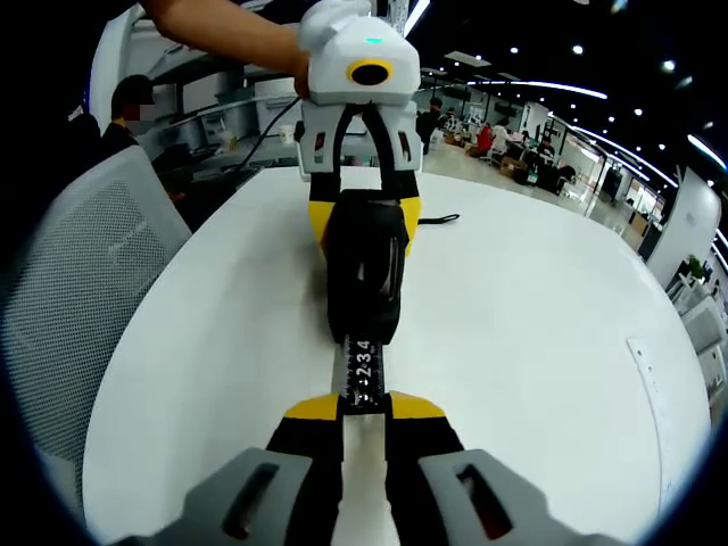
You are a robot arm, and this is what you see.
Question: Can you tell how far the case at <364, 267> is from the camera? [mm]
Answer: Looks like 134 mm.

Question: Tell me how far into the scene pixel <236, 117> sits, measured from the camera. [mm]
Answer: About 908 mm.

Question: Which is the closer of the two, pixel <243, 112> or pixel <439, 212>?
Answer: Closer: pixel <439, 212>

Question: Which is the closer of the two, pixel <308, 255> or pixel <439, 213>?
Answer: That would be pixel <308, 255>.

